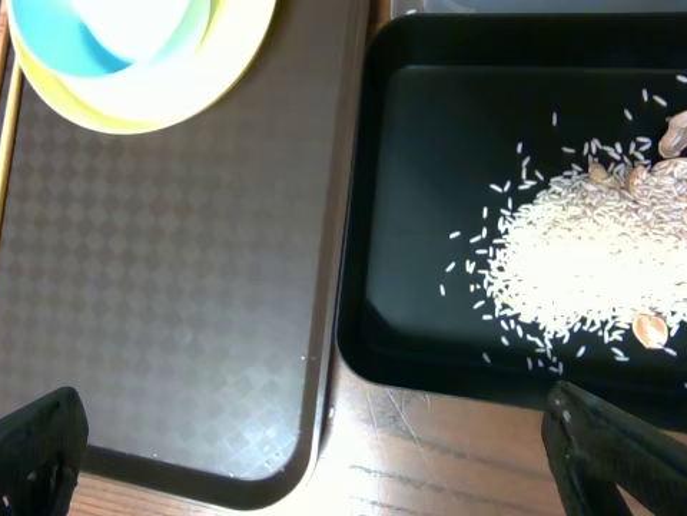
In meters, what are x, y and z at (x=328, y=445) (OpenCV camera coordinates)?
(-0.010, 0.113, 0.280)

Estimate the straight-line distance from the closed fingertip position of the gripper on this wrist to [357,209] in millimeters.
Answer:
187

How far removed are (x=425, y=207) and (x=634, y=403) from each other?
148mm

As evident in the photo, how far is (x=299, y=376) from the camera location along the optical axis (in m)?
0.281

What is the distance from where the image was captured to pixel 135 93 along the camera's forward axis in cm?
29.0

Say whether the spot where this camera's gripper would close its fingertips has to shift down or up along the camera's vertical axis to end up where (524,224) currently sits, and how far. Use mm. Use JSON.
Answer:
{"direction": "up", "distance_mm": 53}

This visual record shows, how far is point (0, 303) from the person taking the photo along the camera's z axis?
308 millimetres

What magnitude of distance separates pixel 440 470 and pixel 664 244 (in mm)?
171

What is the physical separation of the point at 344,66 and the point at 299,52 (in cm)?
2.9

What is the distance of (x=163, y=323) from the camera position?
0.292 m

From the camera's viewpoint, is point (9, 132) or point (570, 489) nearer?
point (570, 489)

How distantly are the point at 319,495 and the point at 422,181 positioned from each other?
197 millimetres

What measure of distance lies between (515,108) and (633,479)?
0.232 m

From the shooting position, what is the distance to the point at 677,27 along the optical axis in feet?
0.737

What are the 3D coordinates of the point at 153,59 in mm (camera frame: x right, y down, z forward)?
(-112, -117, 263)

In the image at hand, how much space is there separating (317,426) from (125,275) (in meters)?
0.157

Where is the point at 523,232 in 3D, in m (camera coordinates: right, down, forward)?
(0.098, -0.014, 0.264)

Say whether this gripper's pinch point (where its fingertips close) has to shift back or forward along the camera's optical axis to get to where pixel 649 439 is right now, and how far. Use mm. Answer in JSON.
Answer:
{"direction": "back", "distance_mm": 22}

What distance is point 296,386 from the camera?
0.922ft

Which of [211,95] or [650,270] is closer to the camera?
[650,270]

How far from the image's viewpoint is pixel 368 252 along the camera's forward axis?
0.906ft

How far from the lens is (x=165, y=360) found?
0.959 feet

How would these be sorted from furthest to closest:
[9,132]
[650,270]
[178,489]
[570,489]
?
[9,132], [178,489], [650,270], [570,489]

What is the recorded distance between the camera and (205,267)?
0.288 metres

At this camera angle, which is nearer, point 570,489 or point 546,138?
point 570,489

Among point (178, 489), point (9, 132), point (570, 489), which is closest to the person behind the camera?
point (570, 489)

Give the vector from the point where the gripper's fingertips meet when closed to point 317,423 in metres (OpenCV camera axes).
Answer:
(-0.008, 0.061, 0.174)
